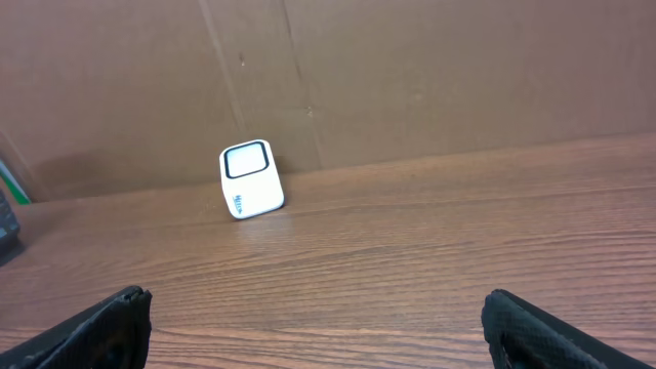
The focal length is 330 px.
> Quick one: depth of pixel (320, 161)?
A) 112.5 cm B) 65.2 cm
B
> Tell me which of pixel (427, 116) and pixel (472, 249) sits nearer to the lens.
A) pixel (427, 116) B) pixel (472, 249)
B
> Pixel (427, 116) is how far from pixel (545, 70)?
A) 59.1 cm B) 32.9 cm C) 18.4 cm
C
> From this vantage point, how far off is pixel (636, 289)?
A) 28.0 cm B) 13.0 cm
A
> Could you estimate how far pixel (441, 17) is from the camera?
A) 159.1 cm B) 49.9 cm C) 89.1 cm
B
